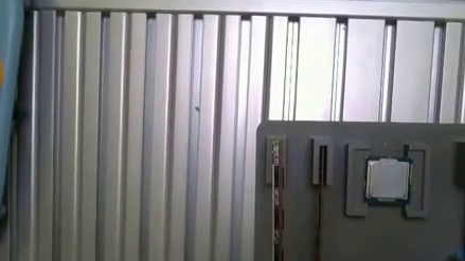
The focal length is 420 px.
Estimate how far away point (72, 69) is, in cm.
35.4
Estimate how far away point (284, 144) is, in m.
0.335
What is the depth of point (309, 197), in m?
0.341
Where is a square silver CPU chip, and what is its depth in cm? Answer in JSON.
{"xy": [389, 173], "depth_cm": 32.6}
